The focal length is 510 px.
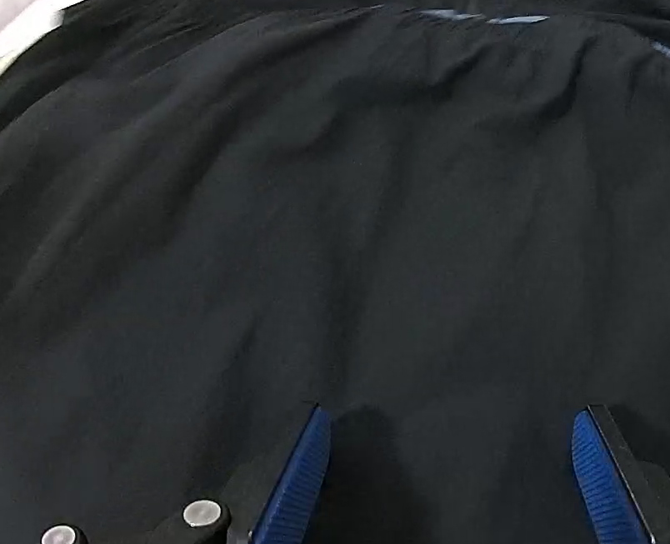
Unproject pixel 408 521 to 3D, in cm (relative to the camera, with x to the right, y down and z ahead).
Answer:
(1.5, 5.9, 11.0)

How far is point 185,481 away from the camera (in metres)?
0.12

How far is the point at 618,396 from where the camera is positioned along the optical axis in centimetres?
11.6

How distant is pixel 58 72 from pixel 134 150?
0.14 metres

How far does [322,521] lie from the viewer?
11.4 cm

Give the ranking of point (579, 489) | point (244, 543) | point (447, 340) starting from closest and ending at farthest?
point (244, 543) → point (579, 489) → point (447, 340)

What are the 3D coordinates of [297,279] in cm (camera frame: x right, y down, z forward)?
(-1.1, 0.2, 15.5)

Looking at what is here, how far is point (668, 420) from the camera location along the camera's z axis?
0.11m

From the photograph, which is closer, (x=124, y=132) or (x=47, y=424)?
(x=47, y=424)

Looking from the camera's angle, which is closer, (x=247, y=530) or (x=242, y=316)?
(x=247, y=530)

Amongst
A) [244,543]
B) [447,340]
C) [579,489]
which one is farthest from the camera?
[447,340]

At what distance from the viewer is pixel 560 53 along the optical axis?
0.20 m

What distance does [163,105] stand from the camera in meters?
0.21

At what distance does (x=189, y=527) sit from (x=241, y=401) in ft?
0.20

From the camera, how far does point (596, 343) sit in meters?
0.13

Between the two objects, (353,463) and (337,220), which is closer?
(353,463)

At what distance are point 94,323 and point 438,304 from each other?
0.11 meters

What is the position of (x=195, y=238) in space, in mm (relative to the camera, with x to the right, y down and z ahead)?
(-48, -11, 171)

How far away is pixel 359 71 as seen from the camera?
20.5 centimetres

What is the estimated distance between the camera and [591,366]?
0.12 meters

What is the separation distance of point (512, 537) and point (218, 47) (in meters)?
0.23

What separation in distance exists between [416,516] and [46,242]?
16.3 cm

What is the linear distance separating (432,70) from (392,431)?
0.15 meters
